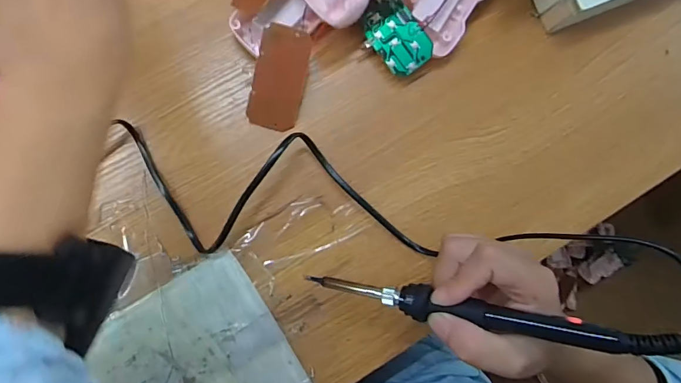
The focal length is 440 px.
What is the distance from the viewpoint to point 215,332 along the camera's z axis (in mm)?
316

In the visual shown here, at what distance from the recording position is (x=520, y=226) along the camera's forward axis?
35.9cm

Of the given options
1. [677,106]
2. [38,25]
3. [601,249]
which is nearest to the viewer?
[38,25]

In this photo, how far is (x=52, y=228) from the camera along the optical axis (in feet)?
0.580

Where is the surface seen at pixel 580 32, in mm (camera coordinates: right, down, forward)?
(198, -132, 372)

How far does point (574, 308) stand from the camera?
1.112 metres

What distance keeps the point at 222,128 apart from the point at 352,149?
4.04 inches

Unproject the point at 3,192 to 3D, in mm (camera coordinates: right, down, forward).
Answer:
(-132, 1, 166)

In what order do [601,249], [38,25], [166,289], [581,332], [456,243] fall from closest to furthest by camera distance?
[38,25] < [581,332] < [456,243] < [166,289] < [601,249]

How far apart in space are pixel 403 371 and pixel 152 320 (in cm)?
26.9

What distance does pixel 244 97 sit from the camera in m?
0.335

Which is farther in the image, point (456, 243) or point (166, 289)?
point (166, 289)

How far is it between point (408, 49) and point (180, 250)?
0.231 metres

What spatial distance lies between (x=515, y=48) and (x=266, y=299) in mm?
284

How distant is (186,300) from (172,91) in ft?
0.516

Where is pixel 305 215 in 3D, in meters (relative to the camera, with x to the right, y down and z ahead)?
(-0.027, 0.018, 0.334)

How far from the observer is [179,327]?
1.025 feet

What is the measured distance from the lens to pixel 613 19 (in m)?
0.374

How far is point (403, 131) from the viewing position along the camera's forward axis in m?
0.357

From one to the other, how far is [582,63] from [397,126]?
0.540ft

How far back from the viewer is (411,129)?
1.175 ft

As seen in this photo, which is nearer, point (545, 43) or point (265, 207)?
point (265, 207)

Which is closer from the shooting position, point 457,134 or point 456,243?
point 456,243
